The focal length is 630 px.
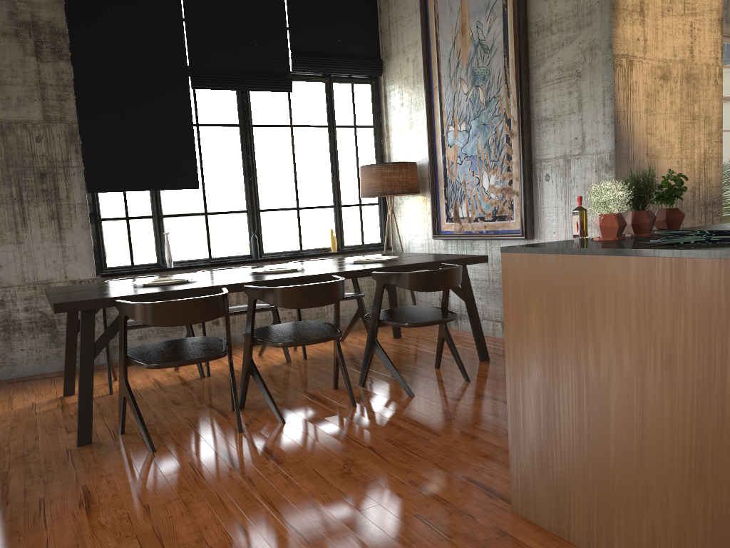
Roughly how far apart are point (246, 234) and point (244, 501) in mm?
4938

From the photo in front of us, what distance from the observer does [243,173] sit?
7.75m

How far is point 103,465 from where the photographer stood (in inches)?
156

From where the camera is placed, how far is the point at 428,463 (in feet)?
12.0

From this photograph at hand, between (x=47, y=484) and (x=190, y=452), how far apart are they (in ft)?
2.74

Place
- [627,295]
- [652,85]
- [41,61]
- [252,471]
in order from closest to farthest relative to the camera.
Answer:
[627,295] → [252,471] → [652,85] → [41,61]

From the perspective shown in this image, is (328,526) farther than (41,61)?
No

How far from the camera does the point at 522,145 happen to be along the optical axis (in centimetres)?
619

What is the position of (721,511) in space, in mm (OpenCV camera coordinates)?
(1168, 709, 2068)

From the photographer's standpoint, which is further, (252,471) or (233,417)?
(233,417)

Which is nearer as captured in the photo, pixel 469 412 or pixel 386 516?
pixel 386 516

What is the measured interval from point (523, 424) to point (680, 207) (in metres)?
3.97

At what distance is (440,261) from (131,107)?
155 inches

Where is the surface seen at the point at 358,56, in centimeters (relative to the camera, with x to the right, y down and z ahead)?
(-8, -310, 826)

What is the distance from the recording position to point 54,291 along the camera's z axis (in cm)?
516

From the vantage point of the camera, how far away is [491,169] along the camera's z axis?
6.72 m

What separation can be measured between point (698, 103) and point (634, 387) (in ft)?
15.3

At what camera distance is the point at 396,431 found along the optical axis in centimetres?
423

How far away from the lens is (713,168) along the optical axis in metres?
6.05

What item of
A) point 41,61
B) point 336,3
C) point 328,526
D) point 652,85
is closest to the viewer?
point 328,526

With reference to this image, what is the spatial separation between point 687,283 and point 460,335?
529 centimetres

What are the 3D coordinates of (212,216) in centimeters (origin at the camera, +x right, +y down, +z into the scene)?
(-183, -94, 761)

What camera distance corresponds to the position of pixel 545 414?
2739 millimetres
